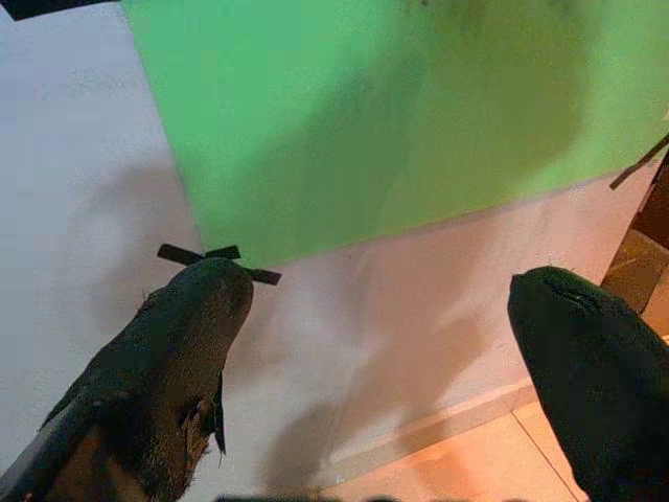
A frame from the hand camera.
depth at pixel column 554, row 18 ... 39.2 centimetres
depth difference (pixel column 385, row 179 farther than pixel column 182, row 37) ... 13.8 centimetres
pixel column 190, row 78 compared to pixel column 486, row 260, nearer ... pixel column 190, row 78
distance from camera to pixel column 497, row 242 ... 57.0 centimetres
